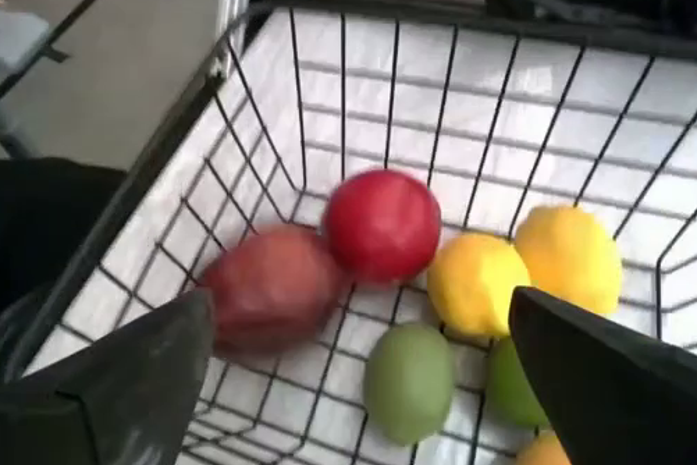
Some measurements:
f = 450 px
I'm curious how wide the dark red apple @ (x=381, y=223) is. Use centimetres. 6.3 centimetres.
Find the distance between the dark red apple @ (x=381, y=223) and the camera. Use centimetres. 23.3 centimetres.
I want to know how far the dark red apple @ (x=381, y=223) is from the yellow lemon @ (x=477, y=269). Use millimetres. 53 millimetres.
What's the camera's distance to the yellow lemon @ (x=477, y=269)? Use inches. 8.8 inches.
